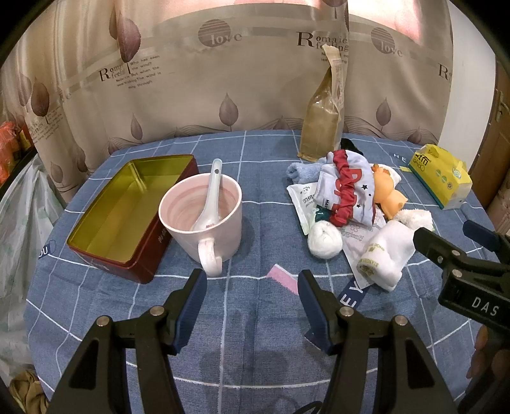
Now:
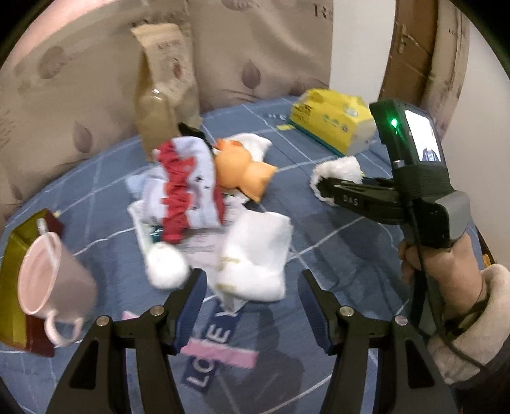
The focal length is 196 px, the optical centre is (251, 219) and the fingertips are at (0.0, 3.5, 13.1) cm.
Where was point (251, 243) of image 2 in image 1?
[393, 242]
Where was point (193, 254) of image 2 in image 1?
[347, 238]
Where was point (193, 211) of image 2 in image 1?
[357, 208]
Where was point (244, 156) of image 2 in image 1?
[391, 183]
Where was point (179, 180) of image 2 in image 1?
[348, 182]
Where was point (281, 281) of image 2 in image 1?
[399, 277]
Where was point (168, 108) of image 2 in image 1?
[335, 121]
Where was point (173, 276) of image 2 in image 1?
[332, 248]
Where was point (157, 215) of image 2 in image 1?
[330, 200]
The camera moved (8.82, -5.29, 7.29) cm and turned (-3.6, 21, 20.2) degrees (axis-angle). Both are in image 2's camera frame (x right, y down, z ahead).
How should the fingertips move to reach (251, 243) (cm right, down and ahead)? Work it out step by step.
Same point in image 1: (393, 242)
Lens distortion: too large to triangulate
Estimated depth ≈ 16.1 cm
Right of the camera = (x - centre x) · depth / focal length = (251 - 251) · 16.1 / 196 = 0.0 cm
Down from the camera = (y - centre y) · depth / focal length = (243 - 219) · 16.1 / 196 = 2.0 cm
From the fingertips = (right, down, depth) - fingertips = (0.0, 2.0, 16.1) - (0.0, 3.5, 13.1) = (0.0, -1.5, 3.0) cm
Would closing now pinch that exact spot? no
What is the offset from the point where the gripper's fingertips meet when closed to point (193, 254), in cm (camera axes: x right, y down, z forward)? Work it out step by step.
Same point in image 1: (347, 238)
Lens distortion: too large to triangulate
Estimated depth ≈ 18.3 cm
Right of the camera ≈ -5.7 cm
Down from the camera ≈ 3.5 cm
From the fingertips = (right, down, depth) - fingertips = (-5.7, 3.5, 18.3) - (0.0, 3.5, 13.1) = (-5.7, 0.0, 5.2) cm
Would closing now pinch that exact spot? no
